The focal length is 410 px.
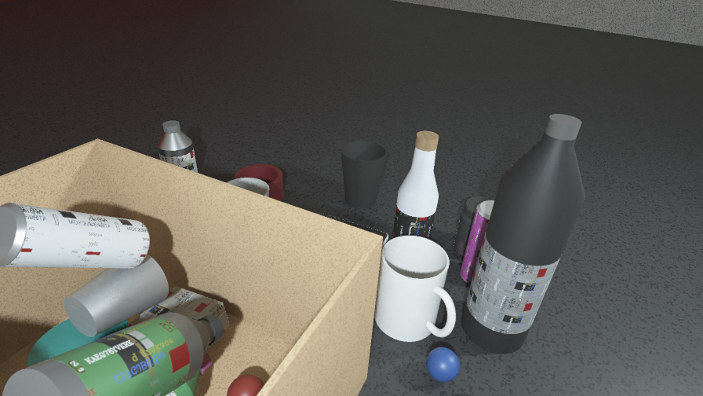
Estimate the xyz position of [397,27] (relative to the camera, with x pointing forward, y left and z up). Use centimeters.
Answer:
(245.4, -27.6, 102.0)

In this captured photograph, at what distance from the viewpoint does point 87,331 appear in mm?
429

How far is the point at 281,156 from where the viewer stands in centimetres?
98.3

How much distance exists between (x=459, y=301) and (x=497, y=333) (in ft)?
0.32

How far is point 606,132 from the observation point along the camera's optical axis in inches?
47.84

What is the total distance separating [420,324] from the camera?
1.755ft

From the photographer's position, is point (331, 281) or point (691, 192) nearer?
point (331, 281)

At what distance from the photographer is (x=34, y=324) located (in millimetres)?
516

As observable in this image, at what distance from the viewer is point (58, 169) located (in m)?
0.49

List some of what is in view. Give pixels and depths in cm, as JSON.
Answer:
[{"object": "mug", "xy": [413, 297], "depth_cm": 50.6}, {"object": "can", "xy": [68, 239], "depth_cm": 36.3}, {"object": "bottle", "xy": [525, 239], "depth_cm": 44.4}]

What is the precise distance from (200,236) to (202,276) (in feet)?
0.24

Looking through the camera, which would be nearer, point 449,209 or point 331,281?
point 331,281

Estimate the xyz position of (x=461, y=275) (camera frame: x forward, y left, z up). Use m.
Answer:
(0.655, -0.177, -0.124)

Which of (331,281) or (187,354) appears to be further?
(331,281)

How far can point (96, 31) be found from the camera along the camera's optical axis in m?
2.00

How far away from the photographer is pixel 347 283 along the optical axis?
330 mm

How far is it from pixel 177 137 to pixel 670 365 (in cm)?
86.2

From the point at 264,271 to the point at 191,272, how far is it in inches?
5.69
